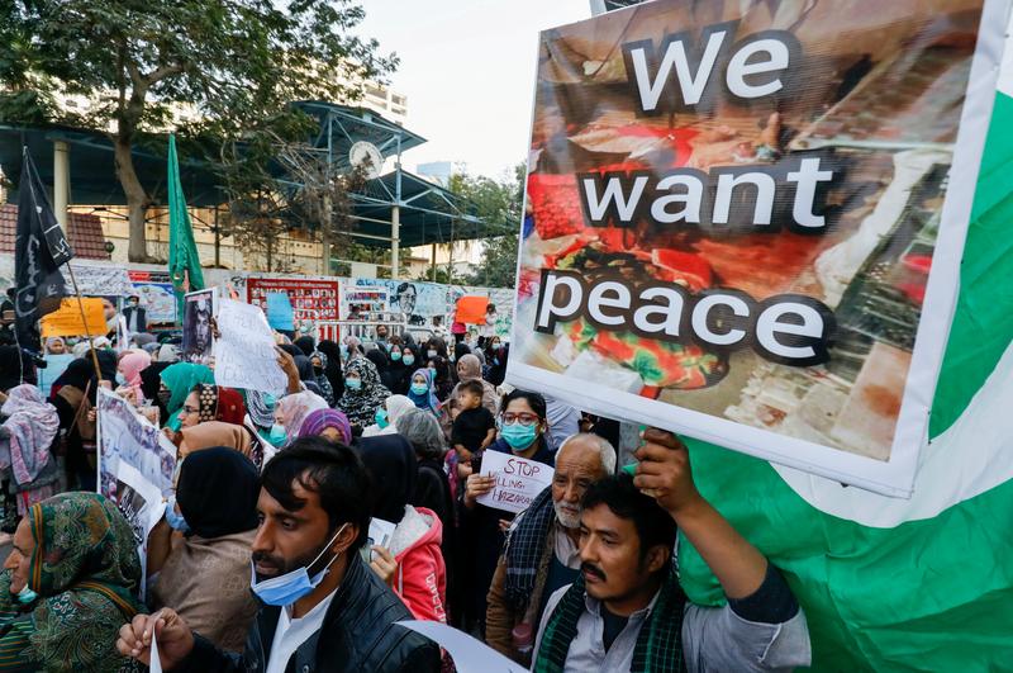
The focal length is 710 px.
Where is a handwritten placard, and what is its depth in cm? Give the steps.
Location: (246, 350)
Opposite edges: (227, 299), (261, 390)
Apparent size = sqrt((261 - 227)**2 + (390 - 299)**2) = 97 px
Actual size ~ 42.3 cm
Distance from the camera = focal length * actual size / apparent size = 710 * 42.3 / 97 = 309.6 cm
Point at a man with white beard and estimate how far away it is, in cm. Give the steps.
Location: (543, 548)
Opposite edges: (498, 649), (594, 436)
Apparent size = sqrt((594 - 498)**2 + (649 - 436)**2) = 234 px
Actual size ~ 61.0 cm
Distance from the camera = focal length * actual size / apparent size = 710 * 61.0 / 234 = 185.1 cm
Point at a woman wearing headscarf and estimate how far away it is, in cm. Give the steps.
Location: (209, 548)
Opposite edges: (204, 636), (214, 449)
Apparent size = sqrt((214 - 204)**2 + (636 - 449)**2) = 187 px
Actual size ~ 48.0 cm
Distance from the camera = focal length * actual size / apparent size = 710 * 48.0 / 187 = 182.2 cm
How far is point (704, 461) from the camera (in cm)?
130.7
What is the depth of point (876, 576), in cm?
114.4
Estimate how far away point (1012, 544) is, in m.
1.072
